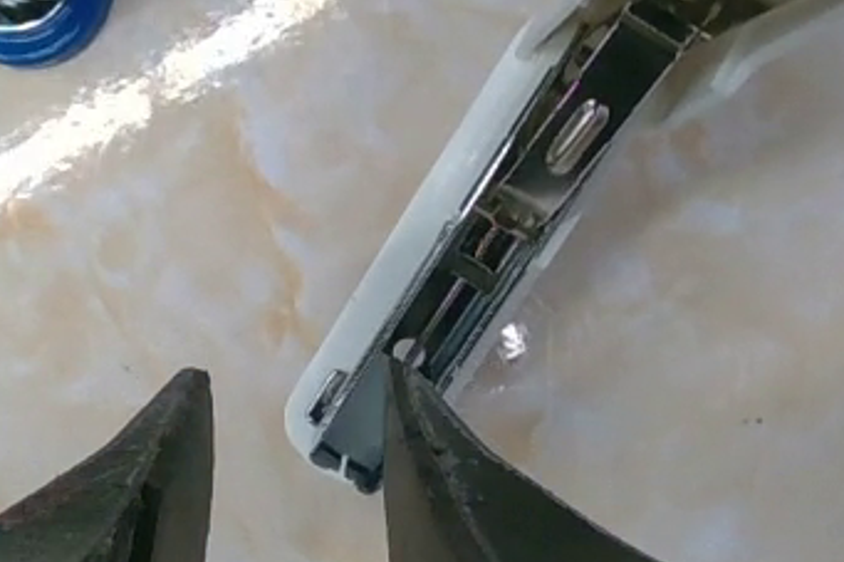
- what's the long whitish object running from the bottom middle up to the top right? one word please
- stapler
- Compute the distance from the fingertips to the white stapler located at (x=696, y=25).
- 7.9cm
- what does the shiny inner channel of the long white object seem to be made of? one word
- metal
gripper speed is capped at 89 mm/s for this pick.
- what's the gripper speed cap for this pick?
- the gripper speed is capped at 89 mm/s.
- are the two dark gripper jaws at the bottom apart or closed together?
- the gripper jaws are apart, with a gap between them.
